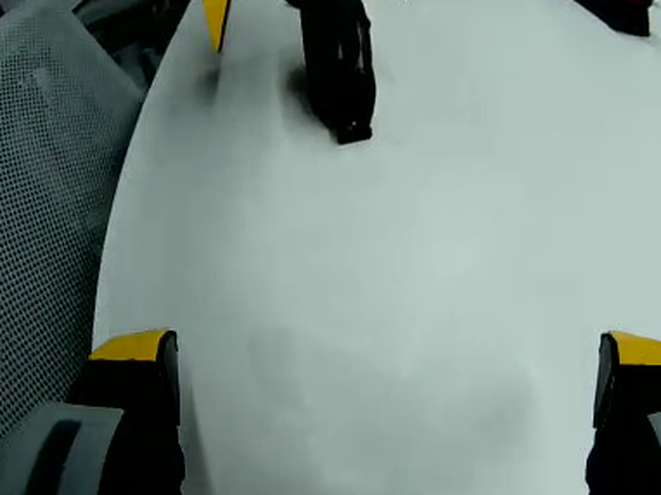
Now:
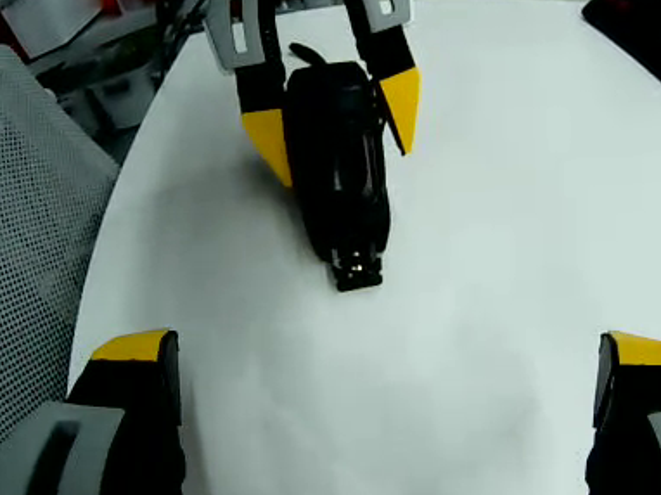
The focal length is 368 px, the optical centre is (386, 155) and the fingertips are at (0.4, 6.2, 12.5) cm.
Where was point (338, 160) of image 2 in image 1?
[340, 39]
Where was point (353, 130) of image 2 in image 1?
[351, 22]
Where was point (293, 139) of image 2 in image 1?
[307, 30]
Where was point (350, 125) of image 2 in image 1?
[349, 18]
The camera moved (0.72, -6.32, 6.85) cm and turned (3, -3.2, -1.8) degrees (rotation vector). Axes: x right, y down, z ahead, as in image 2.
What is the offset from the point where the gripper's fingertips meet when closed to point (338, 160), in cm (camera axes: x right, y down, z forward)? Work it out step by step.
In image 1: (340, 39)
Lens distortion: small
With the camera's turn undone = (340, 39) rotated by (-3, 3.2, 1.8) degrees = (365, 59)
Parallax in y = 59 − 160 = -101 px
Pixels from centre = 59 − 155 = -96 px
Depth = (focal length × move down − pixels from centre × move ahead) / parallax = (368 × (-6.32) − (-96) × 6.85) / (-101) = (-2325.76 − (-657.6)) / (-101) = -1668.16 / (-101) = 16.5 cm
Right of the camera = (x − centre x) × depth / focal length = (338 − 386) × 16.5 / 368 = -2.2 cm
Down from the camera = (y − centre y) × depth / focal length = (160 − 155) × 16.5 / 368 = 0.2 cm
From the fingertips = (right, down, depth) − fingertips = (-2.2, 0.2, 16.5) − (0.4, 6.2, 12.5) = (-2.6, -6.0, 4.0) cm
Is that point where the fingertips would close? no
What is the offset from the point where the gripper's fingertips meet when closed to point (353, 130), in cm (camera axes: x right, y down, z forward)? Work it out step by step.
In image 1: (351, 22)
Lens distortion: too large to triangulate
Estimated depth ≈ 15.8 cm
Right of the camera = (x − centre x) × depth / focal length = (353 − 386) × 15.8 / 368 = -1.4 cm
Down from the camera = (y − centre y) × depth / focal length = (130 − 155) × 15.8 / 368 = -1.1 cm
From the fingertips = (right, down, depth) − fingertips = (-1.4, -1.1, 15.8) − (0.4, 6.2, 12.5) = (-1.8, -7.3, 3.3) cm
Is that point where the fingertips would close? no
